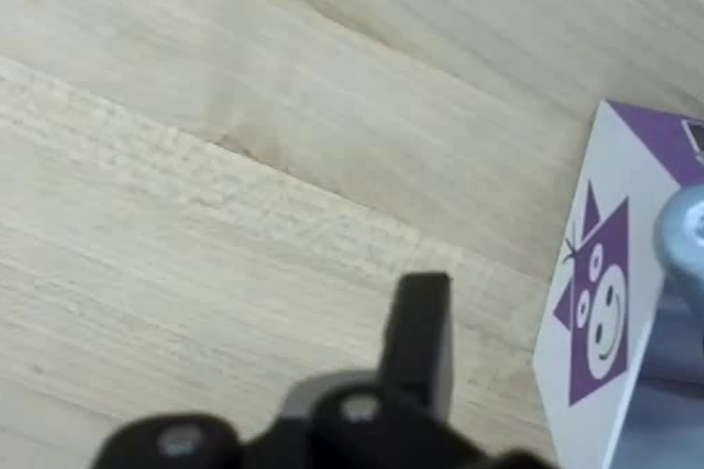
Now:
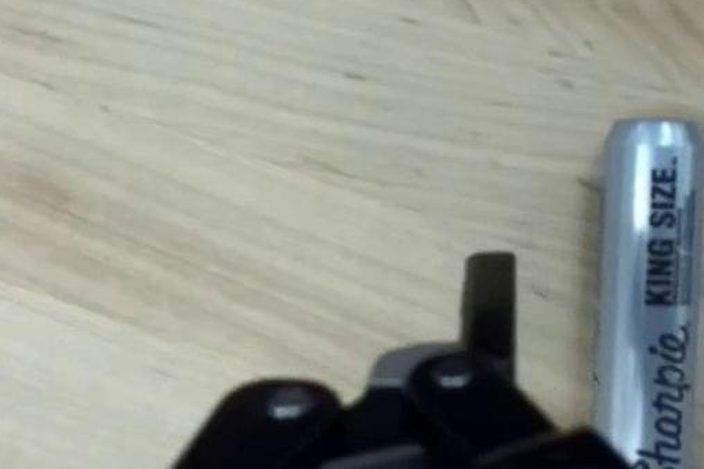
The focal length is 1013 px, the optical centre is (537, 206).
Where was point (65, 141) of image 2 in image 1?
out of view
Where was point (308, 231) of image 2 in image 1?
out of view
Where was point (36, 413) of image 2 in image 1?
out of view
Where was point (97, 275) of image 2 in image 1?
out of view
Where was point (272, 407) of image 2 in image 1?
on the gripper
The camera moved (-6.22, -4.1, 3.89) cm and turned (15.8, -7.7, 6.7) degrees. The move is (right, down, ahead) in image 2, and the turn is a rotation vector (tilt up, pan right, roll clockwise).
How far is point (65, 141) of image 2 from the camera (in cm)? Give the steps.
Match in image 1: out of view, so can't triangulate
Depth ≈ 21.4 cm
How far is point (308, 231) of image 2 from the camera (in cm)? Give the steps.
Match in image 1: out of view, so can't triangulate
Depth ≈ 21.6 cm
